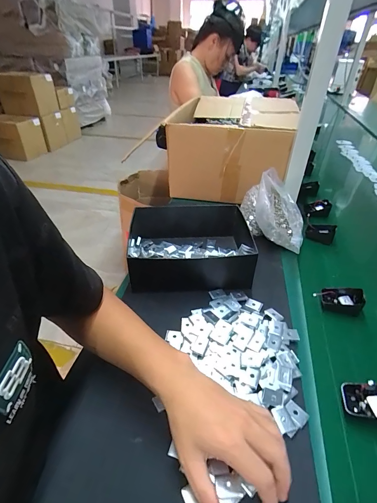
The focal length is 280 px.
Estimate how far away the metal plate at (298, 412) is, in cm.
35.7
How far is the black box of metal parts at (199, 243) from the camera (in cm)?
56.2
